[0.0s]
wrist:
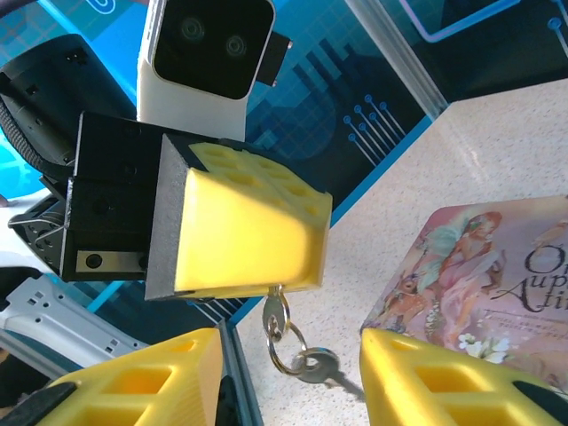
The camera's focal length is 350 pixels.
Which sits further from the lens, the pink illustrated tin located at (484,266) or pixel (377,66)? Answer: pixel (377,66)
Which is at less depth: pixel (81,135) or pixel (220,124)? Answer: pixel (81,135)
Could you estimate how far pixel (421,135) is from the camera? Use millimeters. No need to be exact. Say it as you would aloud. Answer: seven hundred eighty-nine millimetres
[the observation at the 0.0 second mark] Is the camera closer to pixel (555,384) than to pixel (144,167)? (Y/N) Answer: N
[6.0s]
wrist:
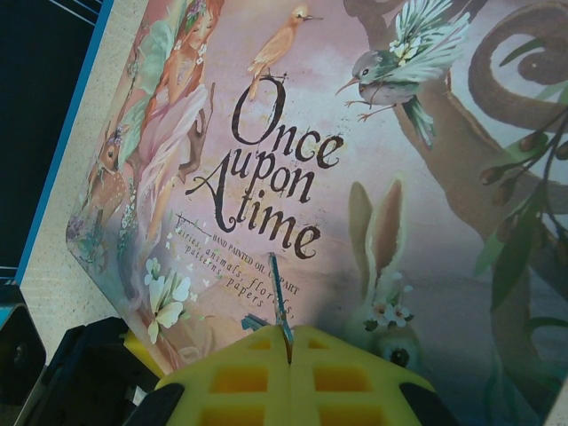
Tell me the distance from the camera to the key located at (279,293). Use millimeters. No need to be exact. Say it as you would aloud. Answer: one hundred nine millimetres
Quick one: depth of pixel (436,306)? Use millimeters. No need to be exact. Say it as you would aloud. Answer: seventy-nine millimetres
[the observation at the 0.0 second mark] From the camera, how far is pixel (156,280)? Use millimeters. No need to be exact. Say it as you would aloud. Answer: one hundred ten millimetres
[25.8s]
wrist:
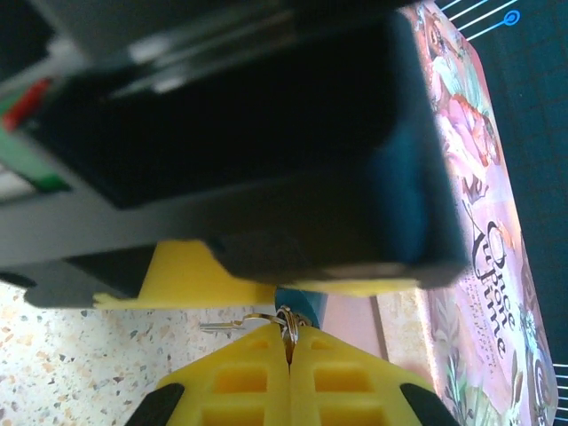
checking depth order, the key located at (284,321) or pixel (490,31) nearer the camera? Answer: the key located at (284,321)
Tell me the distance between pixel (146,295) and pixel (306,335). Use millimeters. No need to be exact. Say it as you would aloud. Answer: thirty-nine millimetres
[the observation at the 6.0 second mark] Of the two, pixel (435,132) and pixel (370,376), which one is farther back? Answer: pixel (435,132)
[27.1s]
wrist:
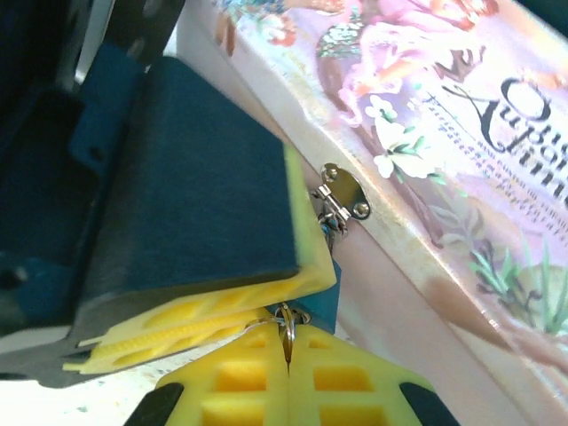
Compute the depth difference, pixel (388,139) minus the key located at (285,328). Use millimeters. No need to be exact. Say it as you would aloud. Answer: thirty-nine millimetres
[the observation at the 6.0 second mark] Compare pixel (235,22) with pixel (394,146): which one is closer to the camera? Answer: pixel (394,146)
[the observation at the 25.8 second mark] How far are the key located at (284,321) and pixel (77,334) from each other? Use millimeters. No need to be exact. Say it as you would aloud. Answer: seventy-three millimetres
